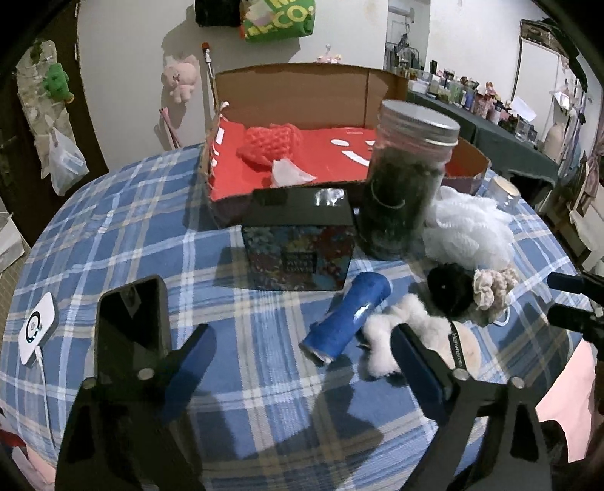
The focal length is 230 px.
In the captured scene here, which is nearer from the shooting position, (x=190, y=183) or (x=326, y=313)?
(x=326, y=313)

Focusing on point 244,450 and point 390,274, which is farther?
point 390,274

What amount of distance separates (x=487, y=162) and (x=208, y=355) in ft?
1.21

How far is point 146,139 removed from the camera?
982mm

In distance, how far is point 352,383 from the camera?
0.13 m

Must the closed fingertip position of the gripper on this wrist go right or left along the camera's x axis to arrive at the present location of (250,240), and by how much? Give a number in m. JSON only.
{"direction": "left", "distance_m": 0.031}

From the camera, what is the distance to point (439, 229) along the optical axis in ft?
0.55

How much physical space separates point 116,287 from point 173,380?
174 mm

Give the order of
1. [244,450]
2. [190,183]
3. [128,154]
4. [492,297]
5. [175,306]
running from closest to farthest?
[244,450] < [492,297] < [175,306] < [190,183] < [128,154]

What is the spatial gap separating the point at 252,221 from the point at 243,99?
1.083ft

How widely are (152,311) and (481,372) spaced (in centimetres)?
26.2

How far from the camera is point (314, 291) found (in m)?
0.18

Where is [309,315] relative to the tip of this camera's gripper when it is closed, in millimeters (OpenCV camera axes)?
(5, 4, 33)

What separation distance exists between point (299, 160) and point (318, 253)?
20.9cm

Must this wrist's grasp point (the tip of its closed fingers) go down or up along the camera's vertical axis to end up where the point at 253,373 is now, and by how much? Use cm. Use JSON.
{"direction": "down", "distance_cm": 3.7}

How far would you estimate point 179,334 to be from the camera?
15.0 cm

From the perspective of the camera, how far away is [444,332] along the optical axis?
128mm

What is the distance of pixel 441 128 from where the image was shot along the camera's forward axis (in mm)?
100

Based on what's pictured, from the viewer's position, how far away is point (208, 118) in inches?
39.71

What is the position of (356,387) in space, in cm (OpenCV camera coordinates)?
(3.4, 8.0, 12.9)

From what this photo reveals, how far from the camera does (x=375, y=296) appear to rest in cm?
15.4

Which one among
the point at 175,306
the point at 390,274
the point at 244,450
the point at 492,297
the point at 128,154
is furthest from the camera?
the point at 128,154

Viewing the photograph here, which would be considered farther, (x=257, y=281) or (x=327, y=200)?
(x=257, y=281)

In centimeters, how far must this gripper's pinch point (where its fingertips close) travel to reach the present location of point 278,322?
3.5

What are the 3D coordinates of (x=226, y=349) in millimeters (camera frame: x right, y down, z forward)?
(-52, 60, 145)

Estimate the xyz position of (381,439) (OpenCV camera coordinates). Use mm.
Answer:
(48, 108, 105)

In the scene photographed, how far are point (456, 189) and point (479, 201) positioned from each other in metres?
0.12
